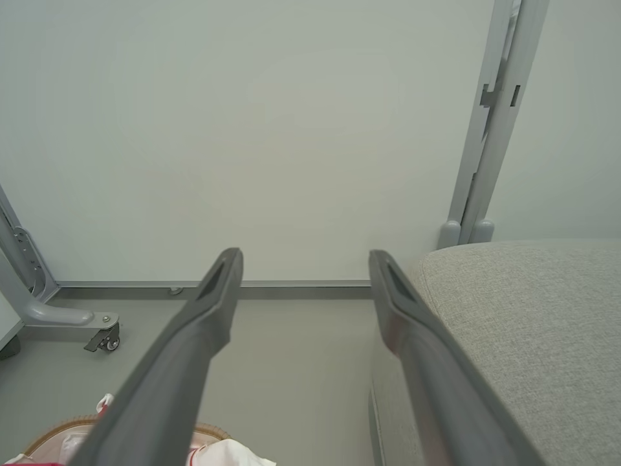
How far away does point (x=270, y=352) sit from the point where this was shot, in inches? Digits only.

26.5

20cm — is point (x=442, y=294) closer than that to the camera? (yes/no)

no

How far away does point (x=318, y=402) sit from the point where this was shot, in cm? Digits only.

57.7

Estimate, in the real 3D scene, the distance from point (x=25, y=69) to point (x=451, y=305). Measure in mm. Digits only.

757

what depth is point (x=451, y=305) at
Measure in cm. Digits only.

33.1

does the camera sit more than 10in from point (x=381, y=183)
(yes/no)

yes

